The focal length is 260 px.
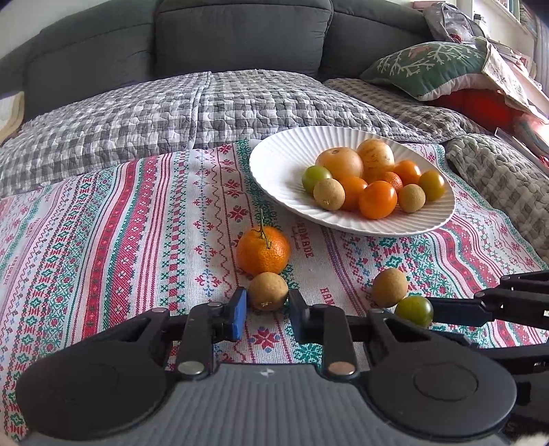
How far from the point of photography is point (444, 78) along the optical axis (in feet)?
1.220

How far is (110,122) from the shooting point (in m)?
0.304

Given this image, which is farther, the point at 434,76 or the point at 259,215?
the point at 434,76

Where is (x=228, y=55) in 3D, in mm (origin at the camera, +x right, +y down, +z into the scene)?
(-120, -560, 647)

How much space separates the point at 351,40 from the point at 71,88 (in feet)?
3.240

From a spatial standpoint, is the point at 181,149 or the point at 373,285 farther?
the point at 181,149

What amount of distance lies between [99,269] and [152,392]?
0.551ft

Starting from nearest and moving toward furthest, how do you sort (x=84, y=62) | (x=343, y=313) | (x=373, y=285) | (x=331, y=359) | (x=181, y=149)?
(x=331, y=359), (x=343, y=313), (x=373, y=285), (x=181, y=149), (x=84, y=62)

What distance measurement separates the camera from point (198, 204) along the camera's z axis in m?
0.233

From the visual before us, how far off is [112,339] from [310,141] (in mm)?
296

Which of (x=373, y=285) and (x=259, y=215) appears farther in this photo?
(x=259, y=215)

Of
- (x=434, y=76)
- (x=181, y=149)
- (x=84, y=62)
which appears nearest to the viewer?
(x=181, y=149)

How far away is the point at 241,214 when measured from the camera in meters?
0.223

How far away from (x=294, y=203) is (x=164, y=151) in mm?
220

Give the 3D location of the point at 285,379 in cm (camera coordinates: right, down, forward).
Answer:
(0.5, 3.6, 5.7)

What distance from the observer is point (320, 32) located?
2.113 feet

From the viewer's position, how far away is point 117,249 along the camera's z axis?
190 mm

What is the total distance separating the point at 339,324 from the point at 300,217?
0.141m

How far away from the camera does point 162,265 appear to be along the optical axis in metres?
0.183

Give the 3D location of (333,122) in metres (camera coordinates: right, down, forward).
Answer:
(0.101, -0.169, 0.350)

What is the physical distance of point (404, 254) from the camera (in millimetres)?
196

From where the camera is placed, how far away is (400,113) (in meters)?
0.432

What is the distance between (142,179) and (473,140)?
0.512 m
